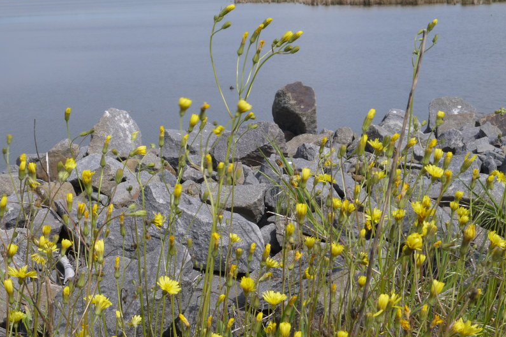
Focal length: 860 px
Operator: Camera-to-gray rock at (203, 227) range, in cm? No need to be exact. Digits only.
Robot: 363
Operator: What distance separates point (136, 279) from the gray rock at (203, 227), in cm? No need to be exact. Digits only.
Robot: 41
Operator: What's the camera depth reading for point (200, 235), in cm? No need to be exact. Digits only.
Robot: 363
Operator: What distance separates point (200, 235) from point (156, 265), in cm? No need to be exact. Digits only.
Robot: 30
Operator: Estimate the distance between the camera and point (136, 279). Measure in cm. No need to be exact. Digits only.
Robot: 338
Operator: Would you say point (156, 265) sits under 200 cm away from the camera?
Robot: No
